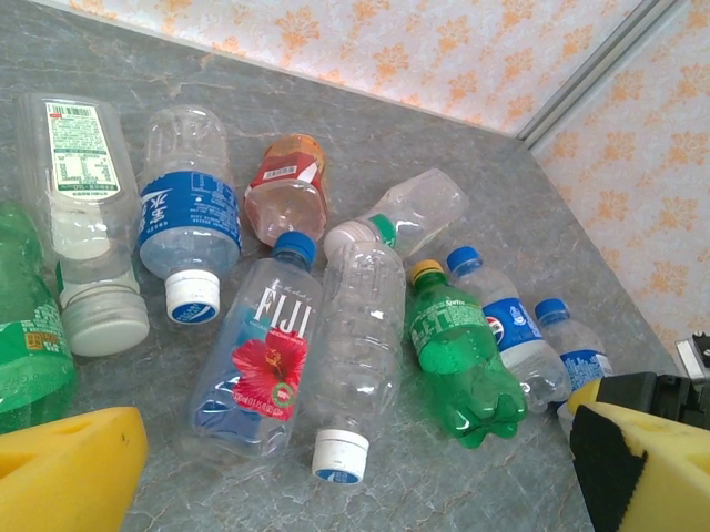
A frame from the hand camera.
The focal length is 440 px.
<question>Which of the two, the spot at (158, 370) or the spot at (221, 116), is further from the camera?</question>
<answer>the spot at (221, 116)</answer>
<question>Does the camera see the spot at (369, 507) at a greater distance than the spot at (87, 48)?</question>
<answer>no</answer>
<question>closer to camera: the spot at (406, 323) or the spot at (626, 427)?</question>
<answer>the spot at (626, 427)</answer>
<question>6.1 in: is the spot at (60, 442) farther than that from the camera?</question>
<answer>no</answer>
